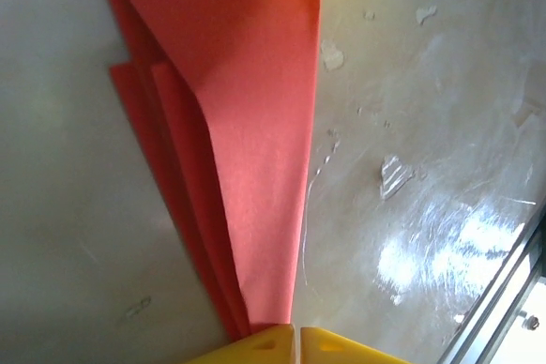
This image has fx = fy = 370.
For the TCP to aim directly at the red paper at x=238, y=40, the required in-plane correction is 1.1 centimeters left and 7.0 centimeters up.
